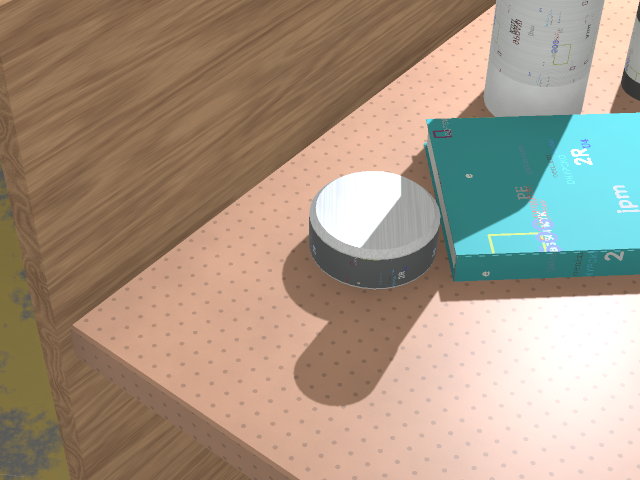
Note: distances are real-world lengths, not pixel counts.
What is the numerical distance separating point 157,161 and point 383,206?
14.9cm

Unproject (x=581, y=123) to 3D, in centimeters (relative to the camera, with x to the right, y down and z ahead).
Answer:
(18.9, -8.4, 84.9)

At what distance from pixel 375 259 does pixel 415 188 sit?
69mm

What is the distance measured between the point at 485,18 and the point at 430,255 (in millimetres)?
317

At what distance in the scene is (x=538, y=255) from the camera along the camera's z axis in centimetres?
74.9

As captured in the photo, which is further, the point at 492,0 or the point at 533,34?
the point at 492,0

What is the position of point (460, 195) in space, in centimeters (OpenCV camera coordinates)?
(9.4, -3.0, 78.8)

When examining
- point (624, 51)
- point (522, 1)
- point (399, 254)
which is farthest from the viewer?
point (624, 51)

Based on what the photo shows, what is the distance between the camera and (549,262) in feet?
2.474

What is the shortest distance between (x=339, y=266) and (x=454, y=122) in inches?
6.61

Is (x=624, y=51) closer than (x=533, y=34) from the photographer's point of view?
No

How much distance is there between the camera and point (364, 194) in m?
0.769

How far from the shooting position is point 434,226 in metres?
0.749

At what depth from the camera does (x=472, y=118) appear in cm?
85.1

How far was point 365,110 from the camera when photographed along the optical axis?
2.935 feet

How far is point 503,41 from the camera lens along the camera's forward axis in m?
0.848

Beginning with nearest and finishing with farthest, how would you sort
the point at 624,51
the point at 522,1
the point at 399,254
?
the point at 399,254, the point at 522,1, the point at 624,51

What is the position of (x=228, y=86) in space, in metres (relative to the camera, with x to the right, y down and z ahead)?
(-0.058, -0.098, 0.748)

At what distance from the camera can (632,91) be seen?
0.909 meters

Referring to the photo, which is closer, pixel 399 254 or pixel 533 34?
pixel 399 254

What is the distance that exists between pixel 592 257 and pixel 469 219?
8.3 cm

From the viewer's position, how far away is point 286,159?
0.845 metres

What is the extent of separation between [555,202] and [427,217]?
94 mm
